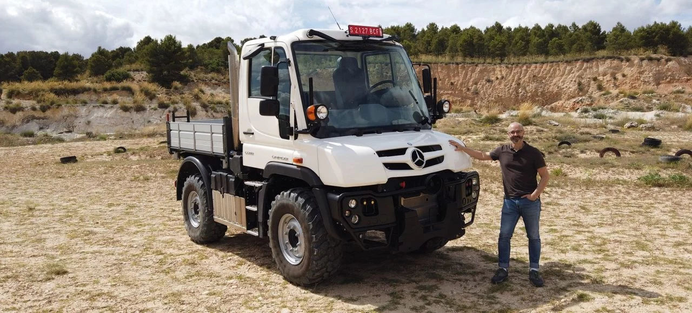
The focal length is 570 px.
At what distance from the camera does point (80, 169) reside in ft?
62.1

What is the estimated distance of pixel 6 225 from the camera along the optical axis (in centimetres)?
1059

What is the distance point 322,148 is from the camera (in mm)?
6105

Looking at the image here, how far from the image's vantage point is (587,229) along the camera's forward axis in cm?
947

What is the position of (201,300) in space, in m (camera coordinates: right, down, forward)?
(-1.62, 1.62, 6.36)

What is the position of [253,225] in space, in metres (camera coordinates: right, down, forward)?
(-1.26, 0.94, 7.71)

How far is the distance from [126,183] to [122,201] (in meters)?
3.10

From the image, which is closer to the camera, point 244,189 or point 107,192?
point 244,189

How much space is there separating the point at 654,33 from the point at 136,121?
46488 mm

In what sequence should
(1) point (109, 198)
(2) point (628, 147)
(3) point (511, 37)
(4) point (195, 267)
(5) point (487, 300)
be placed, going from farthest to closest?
(3) point (511, 37) > (2) point (628, 147) > (1) point (109, 198) > (4) point (195, 267) > (5) point (487, 300)

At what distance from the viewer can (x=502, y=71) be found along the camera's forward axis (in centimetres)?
5662

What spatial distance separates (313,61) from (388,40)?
3.92 ft

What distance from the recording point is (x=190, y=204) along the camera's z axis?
30.6 feet

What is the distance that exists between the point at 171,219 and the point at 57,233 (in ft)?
6.51

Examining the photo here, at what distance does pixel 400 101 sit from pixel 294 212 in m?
1.96

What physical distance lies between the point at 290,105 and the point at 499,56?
2240 inches

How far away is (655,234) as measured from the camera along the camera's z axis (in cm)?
895

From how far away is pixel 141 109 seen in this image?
3753 cm

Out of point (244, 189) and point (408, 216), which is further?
point (244, 189)

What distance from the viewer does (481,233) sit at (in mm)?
9398

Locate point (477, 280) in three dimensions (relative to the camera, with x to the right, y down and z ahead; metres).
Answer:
(1.59, 1.50, 6.82)

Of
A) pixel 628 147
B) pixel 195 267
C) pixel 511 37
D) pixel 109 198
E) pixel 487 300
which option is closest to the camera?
pixel 487 300
